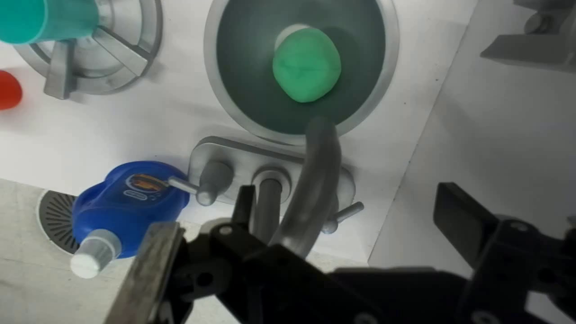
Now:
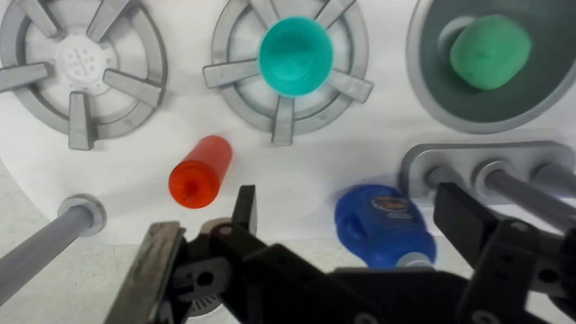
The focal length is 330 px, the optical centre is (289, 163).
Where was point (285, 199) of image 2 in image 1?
[73, 155]
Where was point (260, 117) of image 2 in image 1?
[43, 62]
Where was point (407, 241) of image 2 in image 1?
[111, 218]
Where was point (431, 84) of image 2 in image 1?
[225, 79]
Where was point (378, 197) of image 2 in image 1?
[141, 174]
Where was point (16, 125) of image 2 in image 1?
out of view
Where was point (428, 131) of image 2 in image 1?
[222, 125]
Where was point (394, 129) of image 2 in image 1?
[188, 114]
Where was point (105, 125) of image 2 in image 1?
out of view
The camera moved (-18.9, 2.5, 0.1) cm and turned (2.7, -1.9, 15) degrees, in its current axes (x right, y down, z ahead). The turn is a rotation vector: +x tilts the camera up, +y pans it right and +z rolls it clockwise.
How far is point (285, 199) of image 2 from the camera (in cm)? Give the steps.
In image 1: (73, 155)
Lens distortion: small
Without the rotation = (73, 155) rotated by (-2.7, 1.9, -15) degrees = (95, 224)
Disparity in x = 95 - 285 = -190 px
Pixels from centre = 95 - 289 = -194 px
Depth = (focal length * move right - pixels from centre * move ahead) / disparity = (330 * (-18.9) - (-194) * 0.1) / (-190) = (-6237 - (-19.4)) / (-190) = -6217.6 / (-190) = 32.7 cm
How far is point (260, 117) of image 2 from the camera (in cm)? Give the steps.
In image 1: (43, 62)
Lens distortion: small
Without the rotation = (43, 62) rotated by (-2.7, 1.9, -15) degrees = (46, 144)
Disparity in x = 46 - 260 = -214 px
Pixels from centre = 46 - 289 = -243 px
Depth = (focal length * move right - pixels from centre * move ahead) / disparity = (330 * (-18.9) - (-243) * 0.1) / (-214) = (-6237 - (-24.3)) / (-214) = -6212.7 / (-214) = 29.0 cm
